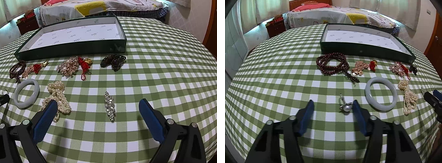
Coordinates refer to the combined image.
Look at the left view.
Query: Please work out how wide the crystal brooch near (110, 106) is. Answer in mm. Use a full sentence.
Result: The crystal brooch near (110, 106) is approximately 14 mm in width.
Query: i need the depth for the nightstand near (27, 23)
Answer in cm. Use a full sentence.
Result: The camera is separated from the nightstand near (27, 23) by 155.5 cm.
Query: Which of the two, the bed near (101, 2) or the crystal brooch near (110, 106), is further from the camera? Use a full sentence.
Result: Ranking the bed near (101, 2) and the crystal brooch near (110, 106) by depth, the farther comes out as the bed.
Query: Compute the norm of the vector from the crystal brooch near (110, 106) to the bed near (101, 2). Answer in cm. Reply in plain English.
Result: Straight-line distance, the crystal brooch near (110, 106) to the bed near (101, 2): 66.6 cm.
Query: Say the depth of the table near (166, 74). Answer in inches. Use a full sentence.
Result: The range from the camera to the table near (166, 74) is 6.6 in.
